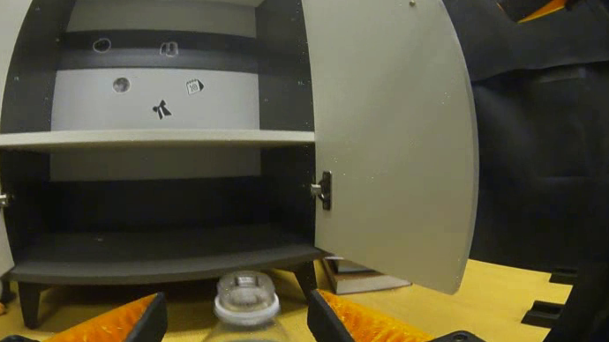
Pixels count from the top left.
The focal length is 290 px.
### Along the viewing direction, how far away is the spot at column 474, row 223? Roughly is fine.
0.23 m

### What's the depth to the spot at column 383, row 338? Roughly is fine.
0.10 m

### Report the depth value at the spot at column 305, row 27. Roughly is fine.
0.44 m

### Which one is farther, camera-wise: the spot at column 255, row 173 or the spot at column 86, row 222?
the spot at column 255, row 173

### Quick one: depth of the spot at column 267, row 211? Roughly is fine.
0.60 m

